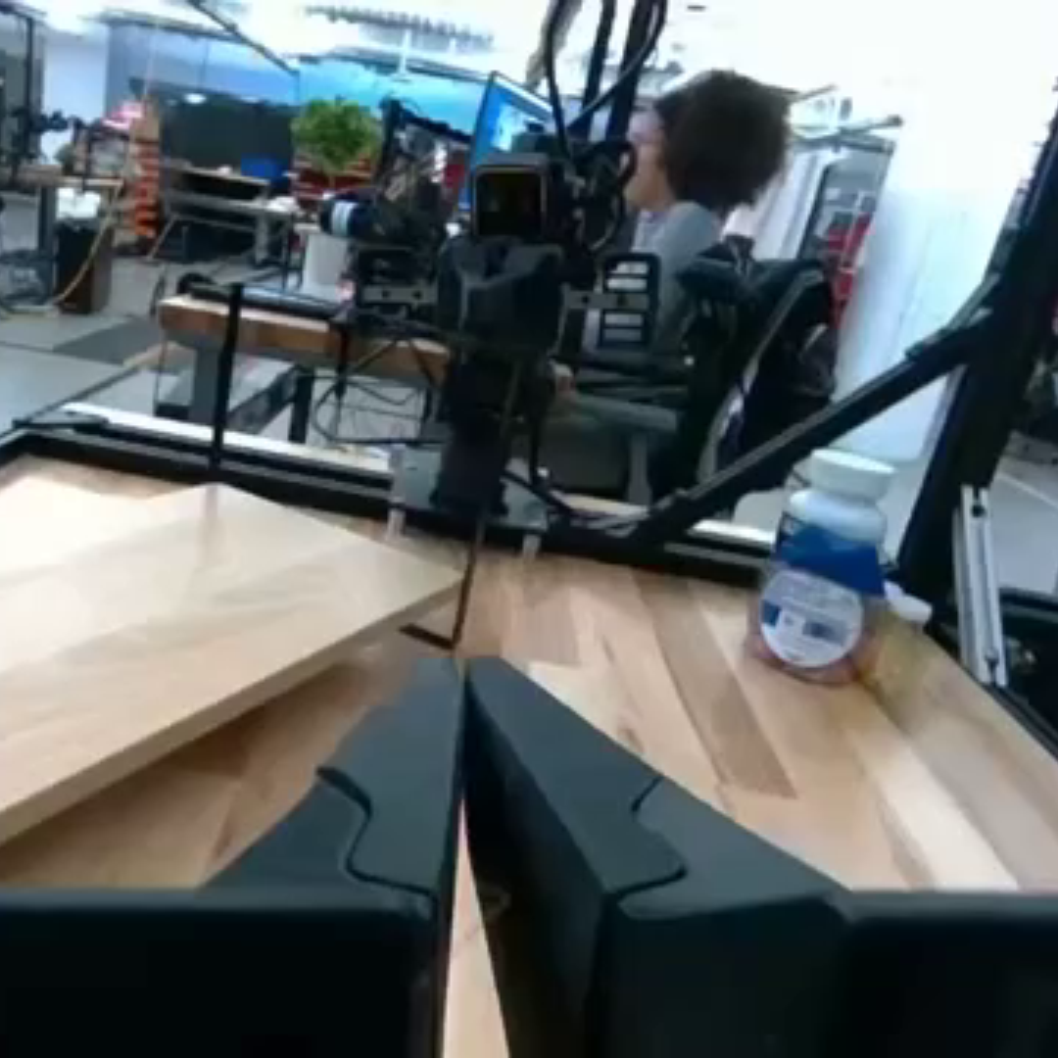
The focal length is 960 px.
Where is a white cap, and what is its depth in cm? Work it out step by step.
Pixel: (841, 471)
Edge pixels: (808, 464), (888, 484)
Apparent size = sqrt((888 - 808)^2 + (484 - 464)^2) = 82 px
Actual size ≈ 5.0 cm
Distance = focal length * actual size / apparent size = 960 * 5.0 / 82 = 58.5 cm
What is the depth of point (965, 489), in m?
0.71
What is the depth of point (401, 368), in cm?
174.6
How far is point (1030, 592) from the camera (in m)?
0.78
